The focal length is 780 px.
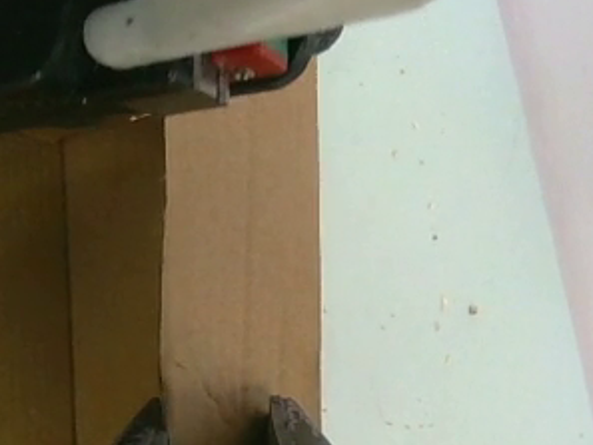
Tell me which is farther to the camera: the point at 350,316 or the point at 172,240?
the point at 350,316

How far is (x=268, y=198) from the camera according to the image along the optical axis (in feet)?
0.497

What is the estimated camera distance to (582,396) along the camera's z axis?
630mm

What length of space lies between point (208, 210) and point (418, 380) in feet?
0.952

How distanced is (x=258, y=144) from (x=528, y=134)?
0.483 meters

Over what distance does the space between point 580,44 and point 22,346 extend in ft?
1.550

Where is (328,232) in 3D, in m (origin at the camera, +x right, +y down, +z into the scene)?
(0.014, 0.005, 0.354)

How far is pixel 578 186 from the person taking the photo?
59.4 centimetres

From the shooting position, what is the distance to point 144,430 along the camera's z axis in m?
0.118

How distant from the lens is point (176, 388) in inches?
4.84

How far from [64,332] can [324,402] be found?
15.2 cm

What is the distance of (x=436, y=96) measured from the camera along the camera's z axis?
47.4 cm

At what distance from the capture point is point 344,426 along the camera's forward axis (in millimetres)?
340

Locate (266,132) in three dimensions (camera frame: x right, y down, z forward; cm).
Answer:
(-0.6, -1.7, 15.4)

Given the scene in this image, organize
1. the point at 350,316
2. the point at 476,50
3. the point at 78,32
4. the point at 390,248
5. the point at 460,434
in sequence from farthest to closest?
the point at 476,50
the point at 460,434
the point at 390,248
the point at 350,316
the point at 78,32

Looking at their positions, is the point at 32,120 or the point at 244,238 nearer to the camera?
the point at 32,120

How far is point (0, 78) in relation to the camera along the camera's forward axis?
0.078 metres

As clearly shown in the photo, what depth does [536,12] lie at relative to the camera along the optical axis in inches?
22.43

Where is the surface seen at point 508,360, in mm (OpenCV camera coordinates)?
(136, 90, 511)

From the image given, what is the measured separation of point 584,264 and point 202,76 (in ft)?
1.882

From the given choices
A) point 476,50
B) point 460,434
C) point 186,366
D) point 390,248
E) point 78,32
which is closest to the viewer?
point 78,32

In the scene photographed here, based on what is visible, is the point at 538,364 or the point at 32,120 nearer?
the point at 32,120

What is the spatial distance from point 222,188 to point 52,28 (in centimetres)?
6.8
